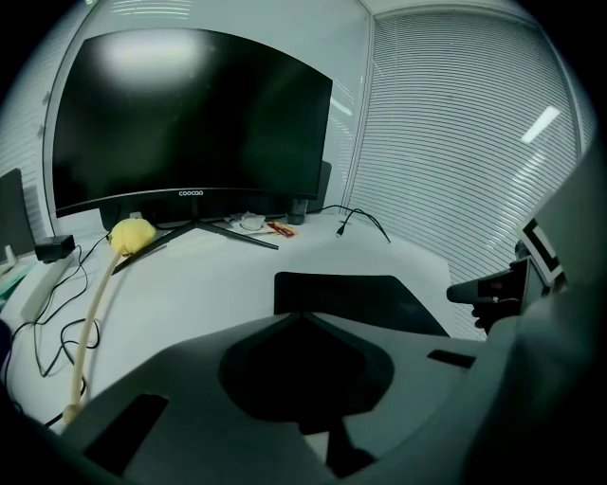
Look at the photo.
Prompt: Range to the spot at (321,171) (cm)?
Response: 56.1

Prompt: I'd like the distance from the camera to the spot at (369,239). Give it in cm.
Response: 50.0

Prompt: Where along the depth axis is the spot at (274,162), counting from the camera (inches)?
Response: 11.1

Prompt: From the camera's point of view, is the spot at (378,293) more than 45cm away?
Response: no

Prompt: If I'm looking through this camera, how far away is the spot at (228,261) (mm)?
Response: 237

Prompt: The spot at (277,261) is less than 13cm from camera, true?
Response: no

